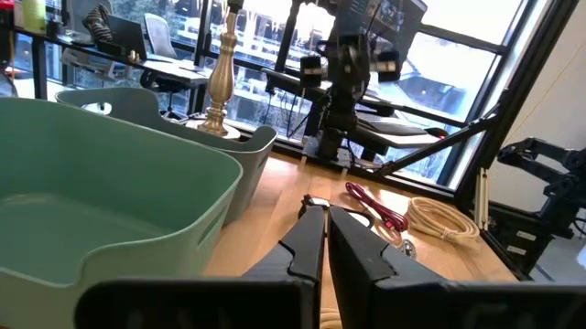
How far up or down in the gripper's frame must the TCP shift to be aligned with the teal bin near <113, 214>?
Move the gripper 12.6 centimeters down.

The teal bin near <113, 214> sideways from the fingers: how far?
Maybe 24.0 centimeters to the left.

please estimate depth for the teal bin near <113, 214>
The depth is 36.9 centimeters.

